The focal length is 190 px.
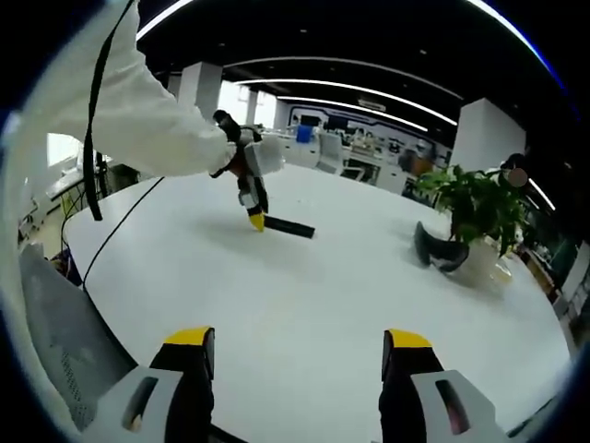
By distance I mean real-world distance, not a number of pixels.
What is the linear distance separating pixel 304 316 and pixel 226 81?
201.45 inches

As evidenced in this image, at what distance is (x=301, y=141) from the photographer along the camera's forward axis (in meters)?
2.997

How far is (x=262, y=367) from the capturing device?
7.37 inches

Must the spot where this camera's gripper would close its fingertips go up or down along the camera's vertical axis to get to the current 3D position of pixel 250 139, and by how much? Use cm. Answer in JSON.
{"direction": "up", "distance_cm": 25.0}

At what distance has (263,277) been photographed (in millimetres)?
316

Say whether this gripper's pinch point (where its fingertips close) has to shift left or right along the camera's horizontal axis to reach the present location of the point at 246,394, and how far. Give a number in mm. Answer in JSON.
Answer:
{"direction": "left", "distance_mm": 65}

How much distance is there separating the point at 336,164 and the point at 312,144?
1.081 meters

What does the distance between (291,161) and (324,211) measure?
7.593 ft

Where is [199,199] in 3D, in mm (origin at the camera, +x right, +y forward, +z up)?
(-298, 536, 116)

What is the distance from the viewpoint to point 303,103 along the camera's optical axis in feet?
14.674

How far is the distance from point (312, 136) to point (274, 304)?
11.113 ft

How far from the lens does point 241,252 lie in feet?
1.191

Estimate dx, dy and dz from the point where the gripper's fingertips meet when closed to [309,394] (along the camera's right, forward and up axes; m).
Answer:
(0.003, 0.037, -0.119)

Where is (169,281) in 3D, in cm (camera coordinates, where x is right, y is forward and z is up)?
(-20.9, 26.3, -7.3)

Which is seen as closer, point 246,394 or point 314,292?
point 246,394

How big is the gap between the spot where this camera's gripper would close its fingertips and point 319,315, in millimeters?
153

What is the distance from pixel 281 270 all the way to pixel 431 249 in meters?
0.390

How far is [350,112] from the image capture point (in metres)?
4.254

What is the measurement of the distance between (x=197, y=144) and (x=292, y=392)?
0.367m

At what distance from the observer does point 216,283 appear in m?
0.285

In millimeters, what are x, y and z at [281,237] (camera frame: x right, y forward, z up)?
(-33, 427, 0)

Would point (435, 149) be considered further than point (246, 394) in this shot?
Yes

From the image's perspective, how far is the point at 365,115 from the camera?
4.173 meters

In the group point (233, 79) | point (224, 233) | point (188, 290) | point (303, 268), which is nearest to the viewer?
point (188, 290)

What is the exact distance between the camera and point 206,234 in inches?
15.44

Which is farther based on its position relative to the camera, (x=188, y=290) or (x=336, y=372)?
(x=188, y=290)

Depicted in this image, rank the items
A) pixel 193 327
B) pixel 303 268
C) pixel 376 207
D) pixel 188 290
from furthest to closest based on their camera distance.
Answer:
pixel 376 207
pixel 303 268
pixel 188 290
pixel 193 327
